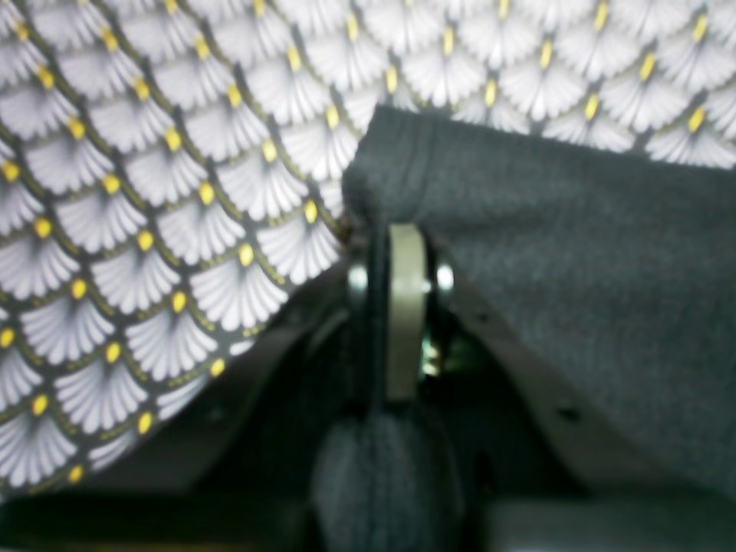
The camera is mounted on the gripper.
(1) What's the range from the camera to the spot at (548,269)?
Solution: Approx. 13.6 centimeters.
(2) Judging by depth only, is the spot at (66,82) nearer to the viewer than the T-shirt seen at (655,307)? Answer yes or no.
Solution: No.
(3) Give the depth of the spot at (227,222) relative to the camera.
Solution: Approx. 15.4 centimeters.
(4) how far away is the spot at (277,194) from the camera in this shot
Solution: Approx. 15.5 centimeters.
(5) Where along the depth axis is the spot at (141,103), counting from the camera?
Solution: Approx. 16.7 centimeters.
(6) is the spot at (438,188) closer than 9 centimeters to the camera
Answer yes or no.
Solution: No.
